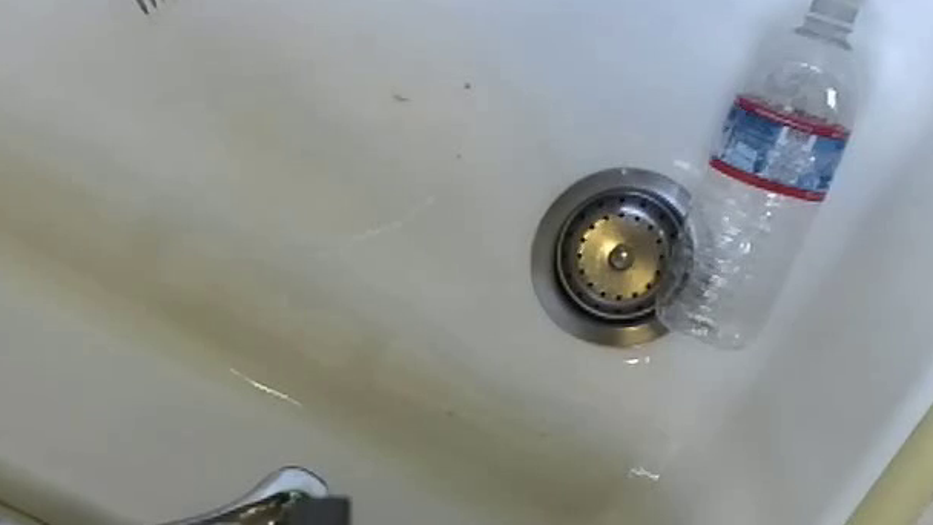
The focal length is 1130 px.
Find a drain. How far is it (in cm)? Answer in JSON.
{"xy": [614, 220], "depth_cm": 69.5}
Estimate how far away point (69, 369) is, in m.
0.698
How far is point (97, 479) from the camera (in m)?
0.633
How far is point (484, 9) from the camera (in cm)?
65.5
